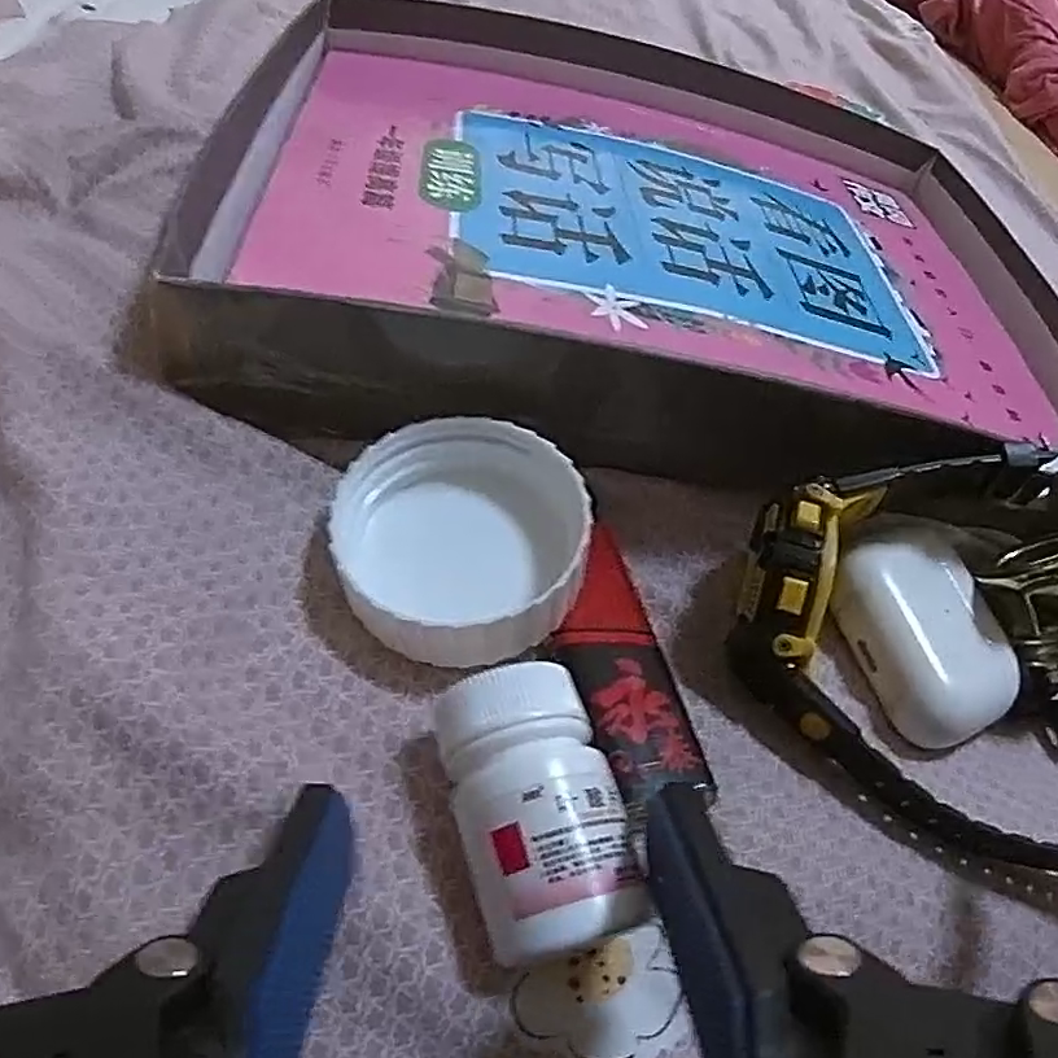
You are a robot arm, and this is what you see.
Moving from the yellow watch to the white cap at (463, 558), does the horizontal pixel coordinate increase?
Answer:
No.
With x counting up from the image's left edge, would assigning the white cap at (463, 558)'s x to the red lighter by mistake give an x that is too large or too small?
Answer:
Too small.
To get the pink book sharp after focusing on the yellow watch, would the focus have to move closer in?
Answer:
No.
Using clock directions with 12 straight ahead, is the yellow watch nearer 3 o'clock or 9 o'clock for someone in front of the camera facing it?
Answer:
9 o'clock.
